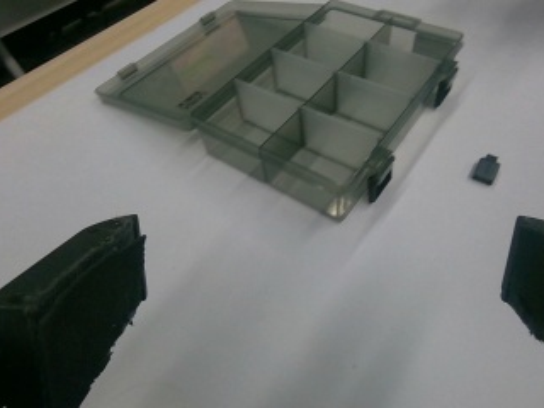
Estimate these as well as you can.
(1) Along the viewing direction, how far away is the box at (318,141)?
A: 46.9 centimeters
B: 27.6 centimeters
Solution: B
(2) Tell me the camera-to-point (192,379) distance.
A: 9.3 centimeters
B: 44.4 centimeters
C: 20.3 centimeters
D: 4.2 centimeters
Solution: C
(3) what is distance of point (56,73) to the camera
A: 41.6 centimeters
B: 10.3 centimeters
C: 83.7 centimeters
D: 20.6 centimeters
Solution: A
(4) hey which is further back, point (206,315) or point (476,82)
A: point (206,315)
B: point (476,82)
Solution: B
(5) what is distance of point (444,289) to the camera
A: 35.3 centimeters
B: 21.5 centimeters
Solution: B
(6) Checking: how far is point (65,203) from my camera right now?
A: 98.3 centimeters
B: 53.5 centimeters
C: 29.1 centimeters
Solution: C
